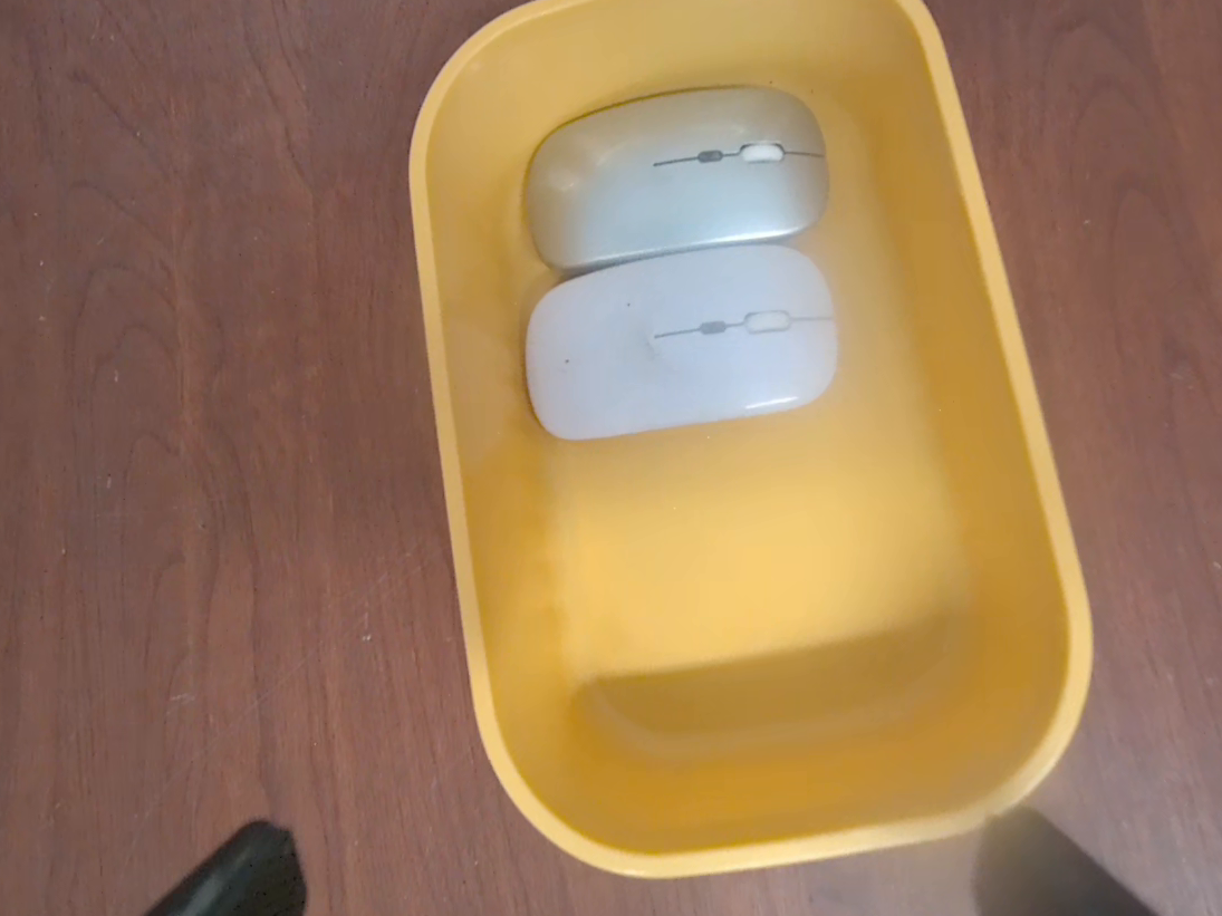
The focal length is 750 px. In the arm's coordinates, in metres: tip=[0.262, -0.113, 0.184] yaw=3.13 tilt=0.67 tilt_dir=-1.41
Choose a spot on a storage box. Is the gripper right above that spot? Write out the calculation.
Storage box: pixel (779, 609)
Where the gripper would land: (717, 662)
Offset right in the image ≈ 0.022 m
Offset up in the image ≈ 0.016 m
Image right, in the arm's axes = (cos(yaw), sin(yaw)) = (cos(3.13), sin(3.13)) = (-1.000, 0.012)
Image up, in the arm's axes = (-sin(yaw), cos(yaw)) = (-0.012, -1.000)
Move = offset right × image right + offset up × image up = 0.022 × (-1.000, 0.012) + 0.016 × (-0.012, -1.000) = (-0.022, -0.016) m
Target = tip + move = (0.262, -0.113) + (-0.022, -0.016) = (0.240, -0.129) m
Length of the move = √((-0.022)² + (-0.016)²) = 0.027 m
Lined up (within 0.02 m)? 0.027 ≥ 0.02, so no
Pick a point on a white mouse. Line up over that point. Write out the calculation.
White mouse: pixel (675, 340)
Where the gripper would land: (717, 662)
Offset right in the image ≈ -0.011 m
Offset up in the image ≈ 0.102 m
Image right, in the arm's axes = (cos(yaw), sin(yaw)) = (cos(3.13), sin(3.13)) = (-1.000, 0.012)
Image up, in the arm's axes = (-sin(yaw), cos(yaw)) = (-0.012, -1.000)
Move = offset right × image right + offset up × image up = -0.011 × (-1.000, 0.012) + 0.102 × (-0.012, -1.000) = (0.010, -0.102) m
Target = tip + move = (0.262, -0.113) + (0.010, -0.102) = (0.272, -0.215) m
Length of the move = √(0.010² + (-0.102)²) = 0.102 m
Lined up before the move (within 0.02 m)? 0.102 ≥ 0.02, so no
